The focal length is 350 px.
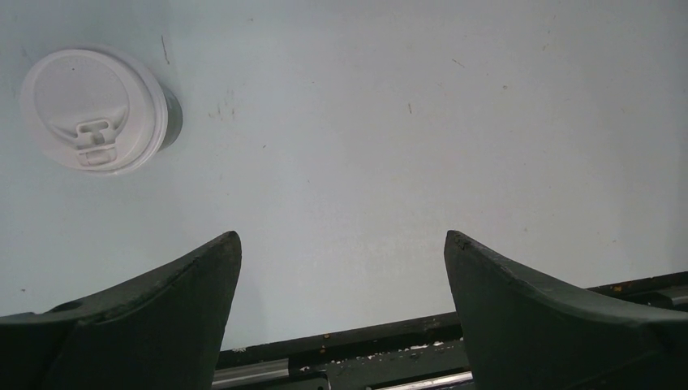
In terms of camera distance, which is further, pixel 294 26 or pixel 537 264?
pixel 537 264

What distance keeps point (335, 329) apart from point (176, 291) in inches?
12.98

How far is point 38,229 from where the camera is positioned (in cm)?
33.8

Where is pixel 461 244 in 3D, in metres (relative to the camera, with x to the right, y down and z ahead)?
(0.042, 0.017, 0.128)

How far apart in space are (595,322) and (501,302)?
36 millimetres

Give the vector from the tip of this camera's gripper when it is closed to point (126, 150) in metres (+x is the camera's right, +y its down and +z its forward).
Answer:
(-0.148, -0.049, 0.086)

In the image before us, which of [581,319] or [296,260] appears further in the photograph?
[296,260]

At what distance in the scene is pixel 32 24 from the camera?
0.31 m

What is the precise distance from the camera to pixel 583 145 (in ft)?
1.28

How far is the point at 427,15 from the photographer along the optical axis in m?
0.34

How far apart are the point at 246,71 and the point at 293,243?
17.8 cm

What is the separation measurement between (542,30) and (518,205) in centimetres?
18.6

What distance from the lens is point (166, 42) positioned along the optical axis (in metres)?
0.32

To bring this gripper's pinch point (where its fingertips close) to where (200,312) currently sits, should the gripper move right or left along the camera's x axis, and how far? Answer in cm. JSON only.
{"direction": "left", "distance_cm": 4.3}

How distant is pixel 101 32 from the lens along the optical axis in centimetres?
31.3

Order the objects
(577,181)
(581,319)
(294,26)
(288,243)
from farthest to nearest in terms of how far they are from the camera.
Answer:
1. (577,181)
2. (288,243)
3. (294,26)
4. (581,319)

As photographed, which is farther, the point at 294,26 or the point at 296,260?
the point at 296,260

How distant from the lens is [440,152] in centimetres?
37.1

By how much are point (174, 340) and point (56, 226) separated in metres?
0.34

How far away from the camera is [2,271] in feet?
1.12

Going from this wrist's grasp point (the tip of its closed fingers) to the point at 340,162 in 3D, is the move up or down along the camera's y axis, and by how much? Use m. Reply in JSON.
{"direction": "up", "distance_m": 0.053}

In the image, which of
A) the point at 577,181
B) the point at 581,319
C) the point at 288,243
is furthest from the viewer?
the point at 577,181

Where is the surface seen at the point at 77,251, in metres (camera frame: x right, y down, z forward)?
(-0.269, 0.055, 0.346)

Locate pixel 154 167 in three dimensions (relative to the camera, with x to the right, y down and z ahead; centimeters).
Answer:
(-18.8, -2.8, 34.0)

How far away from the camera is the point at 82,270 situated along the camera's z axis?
0.35 m

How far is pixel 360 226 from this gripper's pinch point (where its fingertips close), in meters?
0.23

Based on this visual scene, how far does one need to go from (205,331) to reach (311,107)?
271 millimetres
